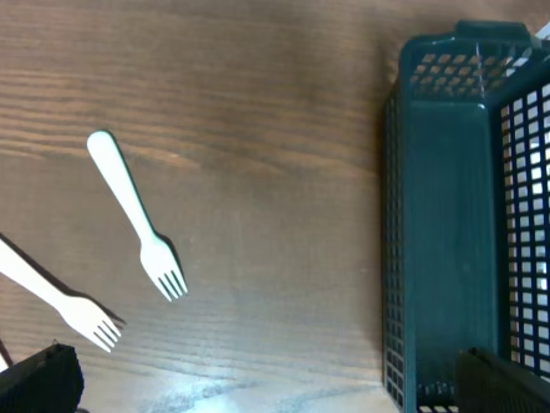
The left/right gap between the gripper fingers and the white fork located at [158, 260] measures 8.8 cm left.
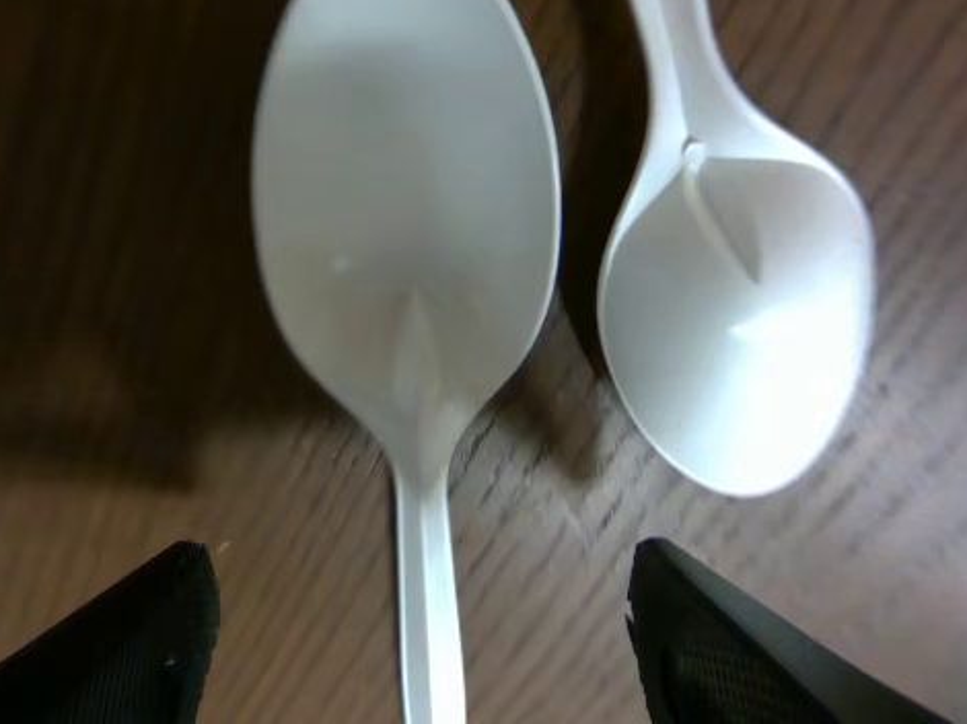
The left/right gap between the gripper fingers and the spoon located at [735, 301] measures 4.7 cm right.
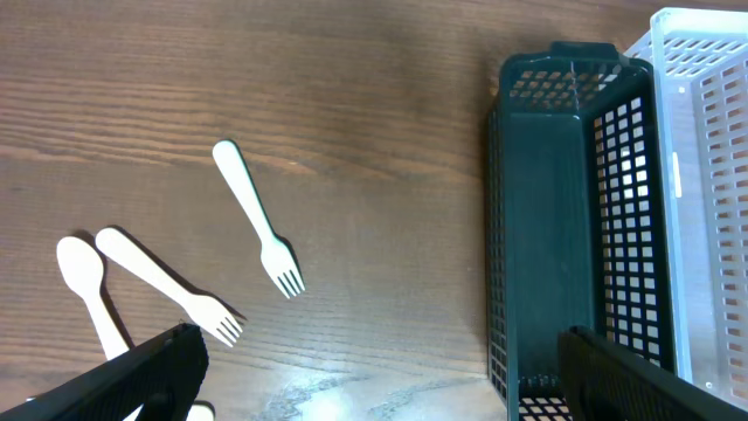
The left/right gap between the gripper fingers and the white fork located at [276, 257] measures 9.1 cm left.
